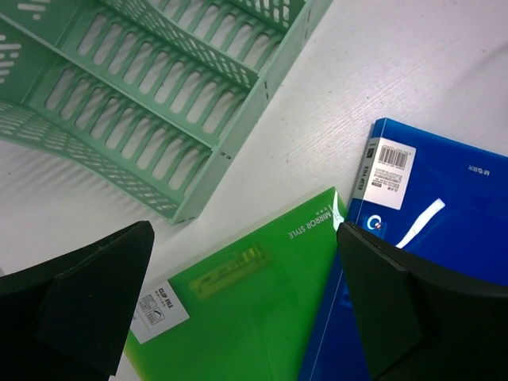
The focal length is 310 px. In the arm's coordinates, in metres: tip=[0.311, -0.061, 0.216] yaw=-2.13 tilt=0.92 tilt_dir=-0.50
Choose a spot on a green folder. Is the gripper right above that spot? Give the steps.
Green folder: at (251, 297)
Going straight down, the gripper lands at: (266, 214)
Gap right in the image ≈ -0.018 m
Gap up in the image ≈ -0.095 m
Image right, in the arm's axes = (cos(yaw), sin(yaw)) = (cos(-2.13), sin(-2.13)) = (-0.531, -0.848)
Image up, in the arm's axes = (-sin(yaw), cos(yaw)) = (0.848, -0.531)
Move = gap right × image right + gap up × image up = -0.018 × (-0.531, -0.848) + (-0.095) × (0.848, -0.531) = (-0.071, 0.066) m
Target = tip + move = (0.311, -0.061) + (-0.071, 0.066) = (0.240, 0.005) m
Distance to move = √((-0.071)² + 0.066²) = 0.097 m
Lined up (within 0.02 m)? 0.097 ≥ 0.02, so no
